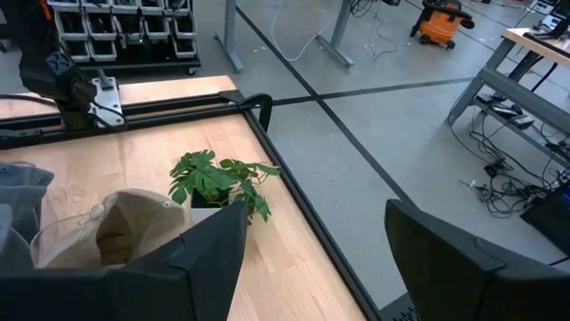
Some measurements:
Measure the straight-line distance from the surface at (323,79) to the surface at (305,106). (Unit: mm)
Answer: 518
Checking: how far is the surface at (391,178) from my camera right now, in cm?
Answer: 193.6
